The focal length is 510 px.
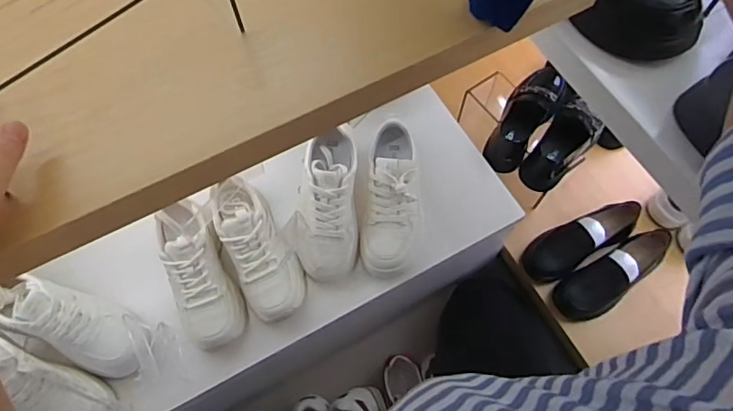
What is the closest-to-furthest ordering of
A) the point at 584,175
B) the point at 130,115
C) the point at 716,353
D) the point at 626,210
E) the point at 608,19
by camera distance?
the point at 716,353 < the point at 130,115 < the point at 608,19 < the point at 626,210 < the point at 584,175

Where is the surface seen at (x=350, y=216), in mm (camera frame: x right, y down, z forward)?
(-23, 16, 739)

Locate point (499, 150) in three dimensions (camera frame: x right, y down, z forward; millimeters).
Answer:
(227, -93, 863)

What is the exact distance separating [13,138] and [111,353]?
1.468ft

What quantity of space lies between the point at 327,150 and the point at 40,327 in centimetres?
44.1

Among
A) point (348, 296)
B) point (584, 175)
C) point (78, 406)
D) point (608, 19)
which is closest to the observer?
point (608, 19)

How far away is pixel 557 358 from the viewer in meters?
0.887

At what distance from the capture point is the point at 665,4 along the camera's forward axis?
0.515m

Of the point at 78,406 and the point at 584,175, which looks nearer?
the point at 78,406

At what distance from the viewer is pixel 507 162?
866 mm

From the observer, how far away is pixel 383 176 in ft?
2.431

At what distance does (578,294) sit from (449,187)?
0.979ft

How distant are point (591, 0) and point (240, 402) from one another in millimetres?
893

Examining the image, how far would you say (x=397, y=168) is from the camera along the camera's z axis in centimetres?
73.5

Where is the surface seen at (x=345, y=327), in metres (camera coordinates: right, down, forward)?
(-0.045, 0.260, 1.075)

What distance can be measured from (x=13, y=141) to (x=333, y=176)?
415mm

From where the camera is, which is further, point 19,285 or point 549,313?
point 549,313

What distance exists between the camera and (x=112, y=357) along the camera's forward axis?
693mm

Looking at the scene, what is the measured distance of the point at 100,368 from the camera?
2.290 ft

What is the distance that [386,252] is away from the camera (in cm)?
75.4

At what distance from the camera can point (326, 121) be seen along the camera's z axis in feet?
1.349

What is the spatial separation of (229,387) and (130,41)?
741 mm

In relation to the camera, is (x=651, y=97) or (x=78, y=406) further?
(x=78, y=406)
